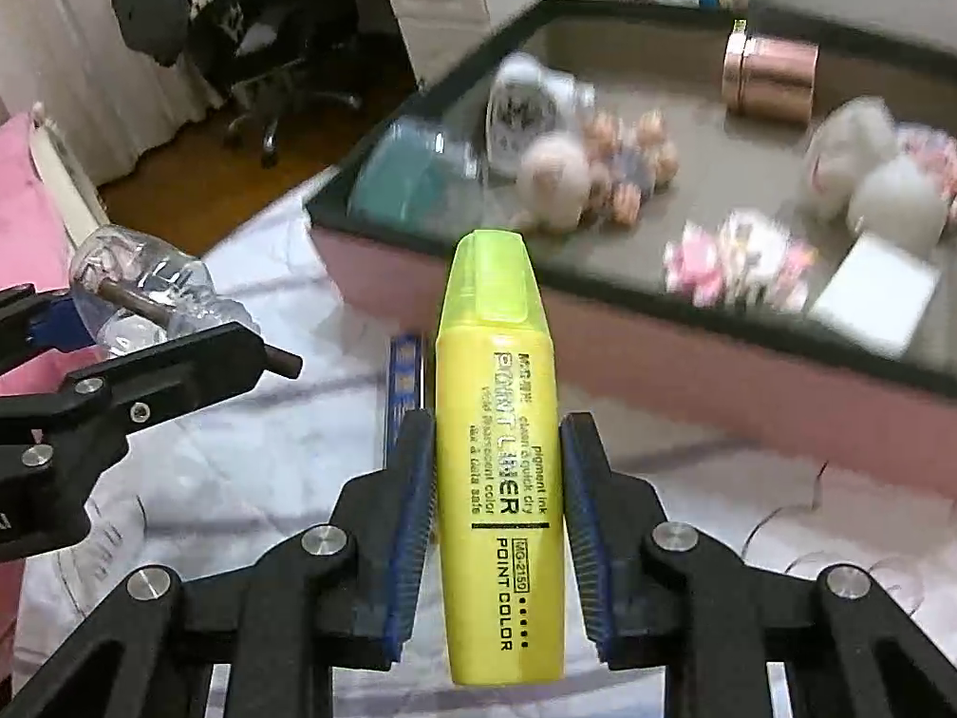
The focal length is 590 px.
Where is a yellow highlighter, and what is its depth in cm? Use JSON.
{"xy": [497, 385], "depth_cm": 11.6}
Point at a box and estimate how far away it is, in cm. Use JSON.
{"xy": [950, 414], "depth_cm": 12.4}
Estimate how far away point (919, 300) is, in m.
0.17
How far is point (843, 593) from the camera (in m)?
0.06
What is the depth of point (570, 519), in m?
0.10
